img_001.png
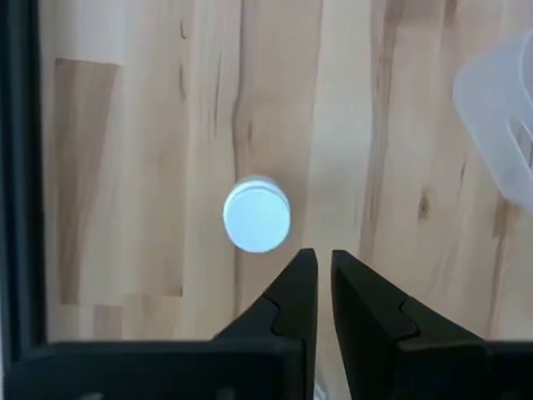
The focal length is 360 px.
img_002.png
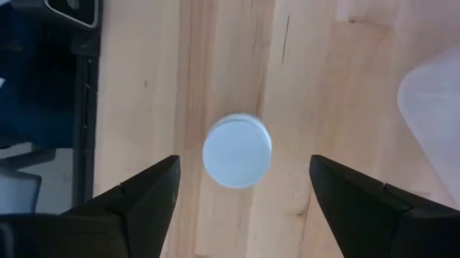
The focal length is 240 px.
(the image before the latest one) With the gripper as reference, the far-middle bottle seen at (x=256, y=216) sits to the left.
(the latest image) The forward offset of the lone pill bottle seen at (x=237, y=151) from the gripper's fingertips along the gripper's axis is 13mm.
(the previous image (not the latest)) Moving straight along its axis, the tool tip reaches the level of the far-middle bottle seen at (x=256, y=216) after 91mm.
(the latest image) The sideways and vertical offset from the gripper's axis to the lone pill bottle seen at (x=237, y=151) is 6mm left and 2mm up.
